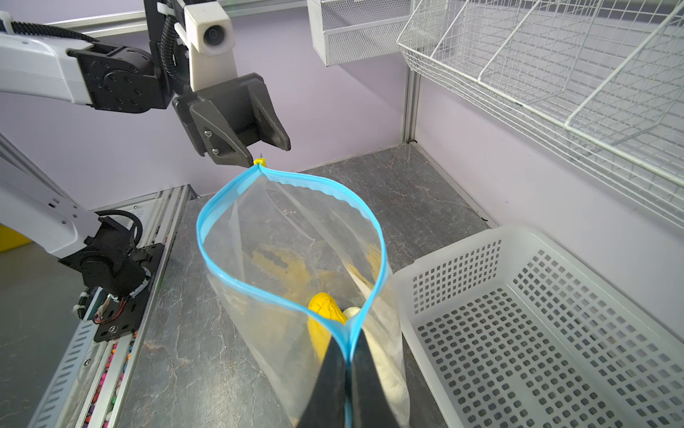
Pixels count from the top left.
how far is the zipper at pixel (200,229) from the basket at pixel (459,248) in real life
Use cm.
Approximately 34.8 centimeters
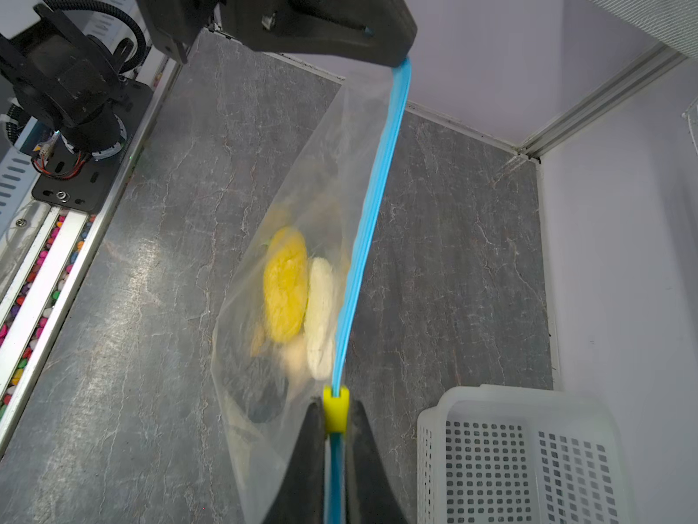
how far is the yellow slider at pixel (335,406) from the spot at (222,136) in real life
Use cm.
Approximately 45.3 centimeters
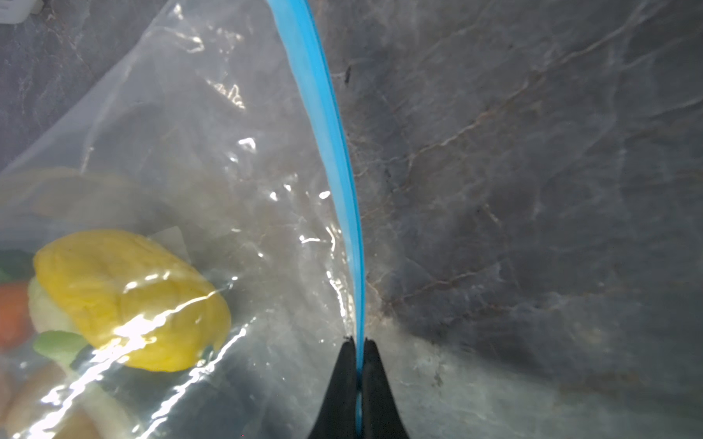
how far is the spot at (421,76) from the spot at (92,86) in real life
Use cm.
Approximately 20.7 centimeters
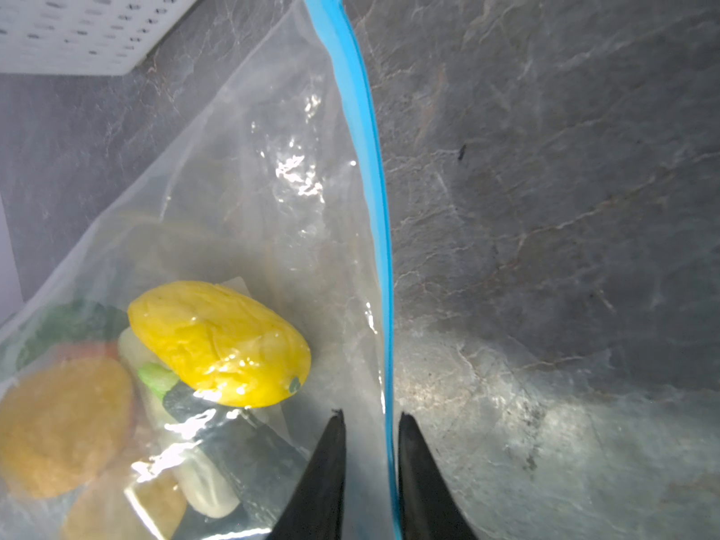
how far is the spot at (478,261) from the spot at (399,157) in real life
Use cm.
Approximately 5.1 centimeters
